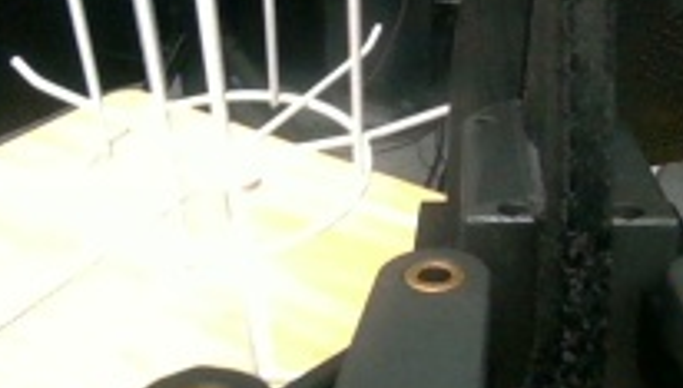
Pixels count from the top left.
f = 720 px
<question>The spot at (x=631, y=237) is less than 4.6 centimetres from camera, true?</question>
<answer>nope</answer>
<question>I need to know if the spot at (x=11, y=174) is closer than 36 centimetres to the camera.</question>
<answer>nope</answer>
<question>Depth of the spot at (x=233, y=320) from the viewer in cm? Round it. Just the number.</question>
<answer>49</answer>
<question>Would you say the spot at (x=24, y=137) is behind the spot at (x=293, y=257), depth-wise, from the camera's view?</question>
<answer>yep</answer>
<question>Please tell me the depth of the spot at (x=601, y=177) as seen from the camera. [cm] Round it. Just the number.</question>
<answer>7</answer>
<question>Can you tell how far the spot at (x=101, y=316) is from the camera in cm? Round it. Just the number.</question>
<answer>50</answer>
